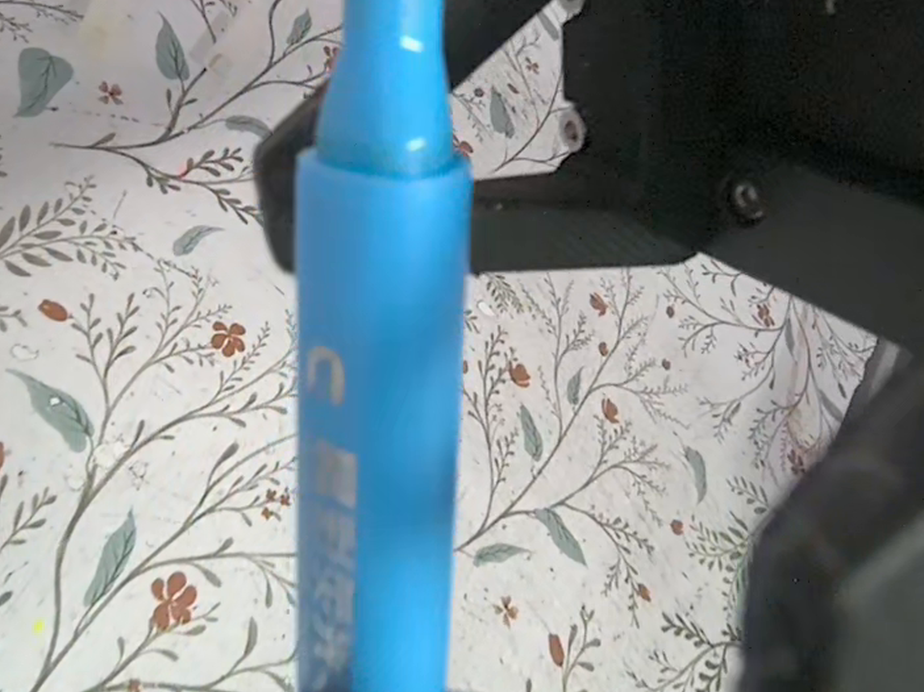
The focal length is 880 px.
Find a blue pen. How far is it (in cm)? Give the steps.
Location: (378, 176)
Opposite edges: (299, 413), (460, 413)
Size in pixels = 460 - 299 = 161 px
Real size: about 1.4 cm
Depth = focal length * real size / size in pixels = 880 * 1.4 / 161 = 7.7 cm
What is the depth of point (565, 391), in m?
0.41
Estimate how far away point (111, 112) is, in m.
0.34
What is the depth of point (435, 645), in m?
0.08
